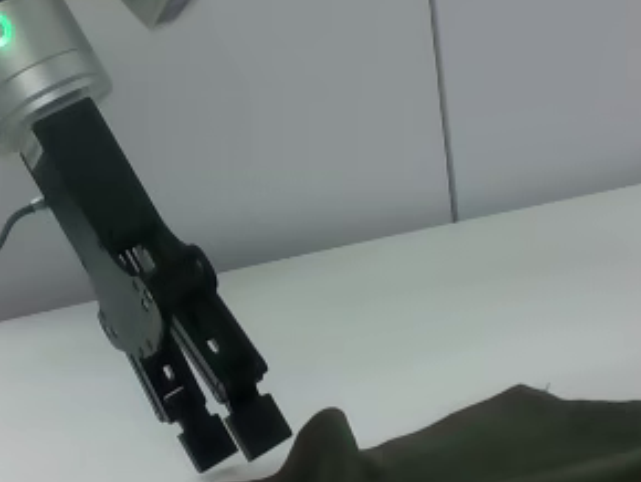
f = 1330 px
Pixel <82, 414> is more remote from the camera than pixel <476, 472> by 117 millimeters.
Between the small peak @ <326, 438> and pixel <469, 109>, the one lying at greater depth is pixel <469, 109>.
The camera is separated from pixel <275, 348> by 695 millimeters.
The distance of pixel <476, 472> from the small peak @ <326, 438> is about 59 millimeters.
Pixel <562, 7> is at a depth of 868 millimeters.
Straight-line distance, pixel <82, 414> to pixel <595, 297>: 267 millimeters.
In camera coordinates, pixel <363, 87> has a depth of 851 millimeters.
